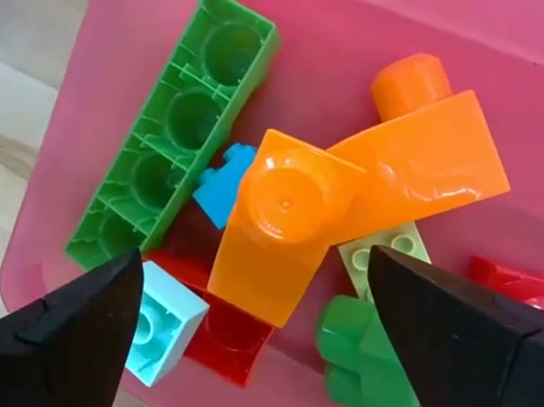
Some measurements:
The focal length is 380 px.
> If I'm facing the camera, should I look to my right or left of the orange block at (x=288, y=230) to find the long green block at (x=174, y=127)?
right
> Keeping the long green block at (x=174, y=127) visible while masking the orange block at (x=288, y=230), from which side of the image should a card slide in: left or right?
right
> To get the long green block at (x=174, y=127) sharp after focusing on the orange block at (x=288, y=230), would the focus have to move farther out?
yes
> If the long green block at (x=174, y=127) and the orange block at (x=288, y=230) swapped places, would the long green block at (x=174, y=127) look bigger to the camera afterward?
yes
